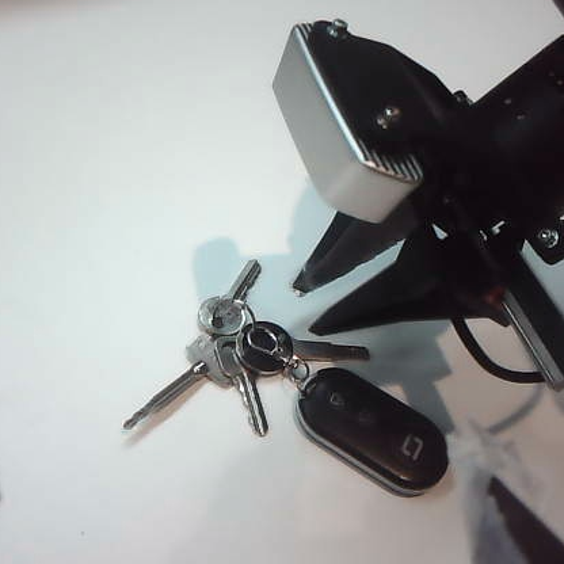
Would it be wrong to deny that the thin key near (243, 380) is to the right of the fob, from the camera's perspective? no
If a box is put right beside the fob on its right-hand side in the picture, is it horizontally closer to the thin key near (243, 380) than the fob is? no
